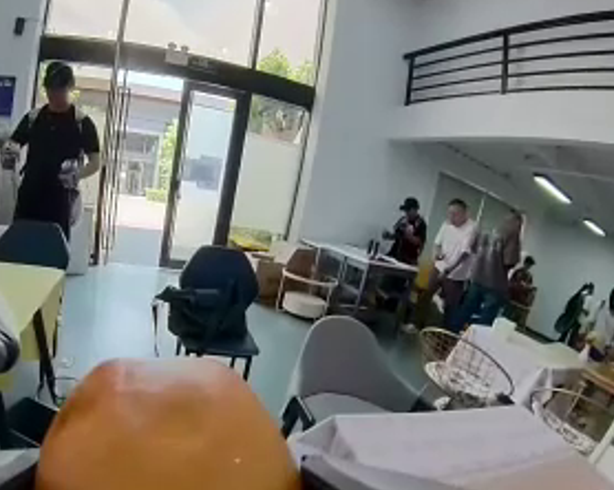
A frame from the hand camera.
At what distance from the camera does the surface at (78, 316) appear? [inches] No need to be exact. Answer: It's about 85 in away.
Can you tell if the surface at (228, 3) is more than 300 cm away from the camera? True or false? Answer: true
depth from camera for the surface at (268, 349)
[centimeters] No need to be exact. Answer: Approximately 260 cm.
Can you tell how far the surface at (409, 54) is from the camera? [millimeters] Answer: The surface at (409, 54) sits about 4840 mm away.
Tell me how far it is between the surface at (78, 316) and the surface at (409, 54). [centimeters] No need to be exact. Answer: The distance is about 539 cm.
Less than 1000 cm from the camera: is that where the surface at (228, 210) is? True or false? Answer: true
